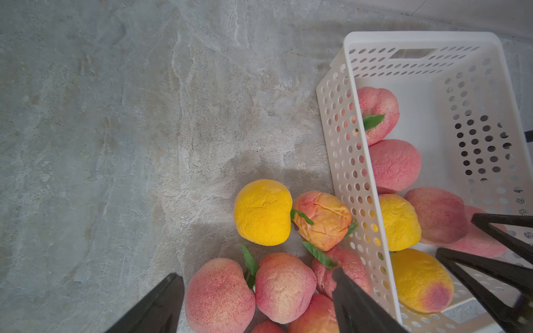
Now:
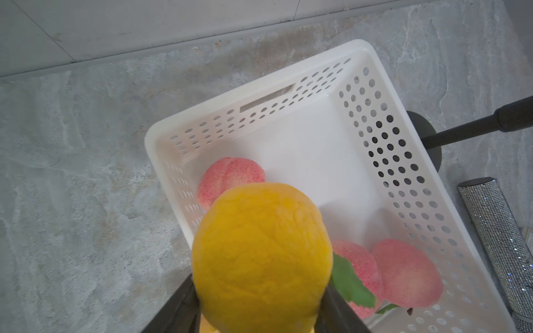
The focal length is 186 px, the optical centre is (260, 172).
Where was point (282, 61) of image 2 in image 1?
hidden
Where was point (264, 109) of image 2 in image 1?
[397, 65]
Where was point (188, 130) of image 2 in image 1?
[363, 51]
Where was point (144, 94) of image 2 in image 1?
[298, 25]
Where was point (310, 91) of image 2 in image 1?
[430, 67]
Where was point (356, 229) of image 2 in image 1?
hidden
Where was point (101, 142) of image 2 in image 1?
[260, 49]
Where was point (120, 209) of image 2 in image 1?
[263, 105]
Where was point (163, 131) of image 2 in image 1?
[357, 41]
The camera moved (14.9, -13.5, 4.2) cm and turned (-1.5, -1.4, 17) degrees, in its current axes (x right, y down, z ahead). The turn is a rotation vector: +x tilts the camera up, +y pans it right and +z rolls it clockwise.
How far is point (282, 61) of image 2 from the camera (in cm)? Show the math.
Match in image 1: hidden, so can't triangulate
Depth by eye ≈ 27.3 cm
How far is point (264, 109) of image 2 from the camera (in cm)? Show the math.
Match in image 1: (397, 65)
Lens distortion: small, but non-square pixels can throw off triangulation
Depth by eye ≈ 22.2 cm
